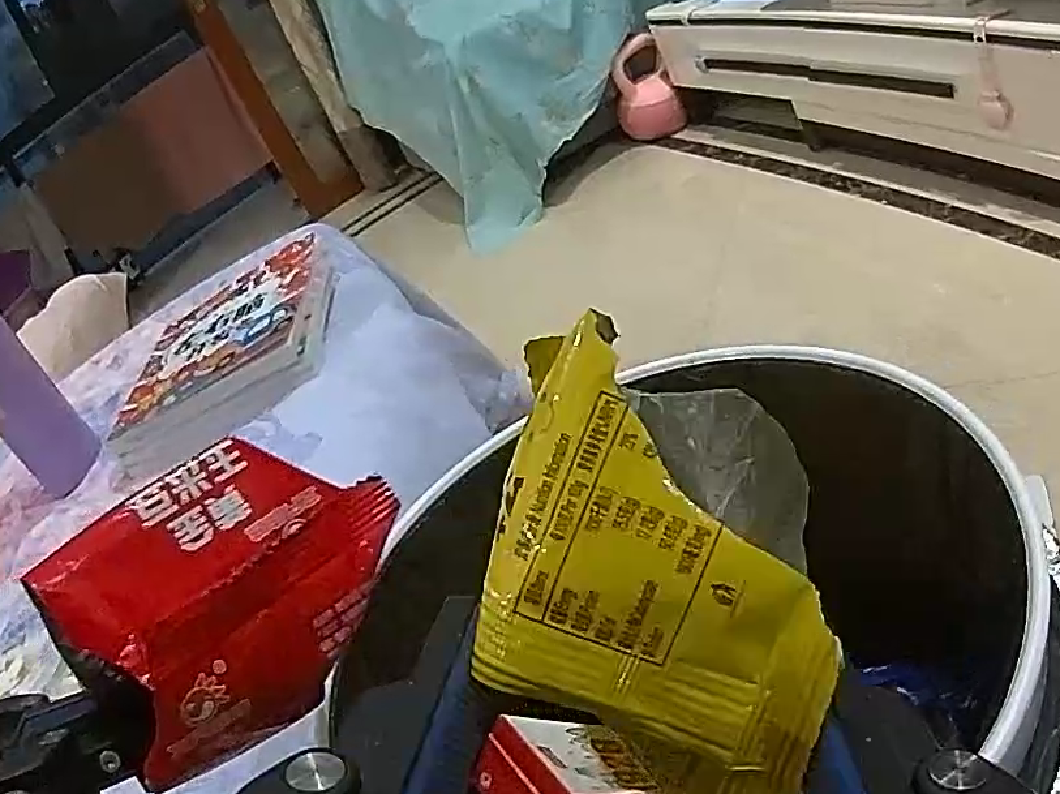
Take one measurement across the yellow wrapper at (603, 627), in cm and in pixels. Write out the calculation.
Physical span ≈ 3.2 cm
Edges: (519, 694), (727, 531)
Span in pixels = sqrt((727 - 519)^2 + (694 - 531)^2) = 264 px
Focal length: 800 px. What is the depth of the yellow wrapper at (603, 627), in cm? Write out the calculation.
Distance = focal length * physical span / span in pixels = 800 * 3.2 / 264 = 9.7 cm
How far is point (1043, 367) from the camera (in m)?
0.885
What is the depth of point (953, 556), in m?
0.227
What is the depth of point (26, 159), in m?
2.989
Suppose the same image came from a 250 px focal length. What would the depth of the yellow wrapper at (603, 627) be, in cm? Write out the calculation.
Distance = focal length * physical span / span in pixels = 250 * 3.2 / 264 = 3.0 cm
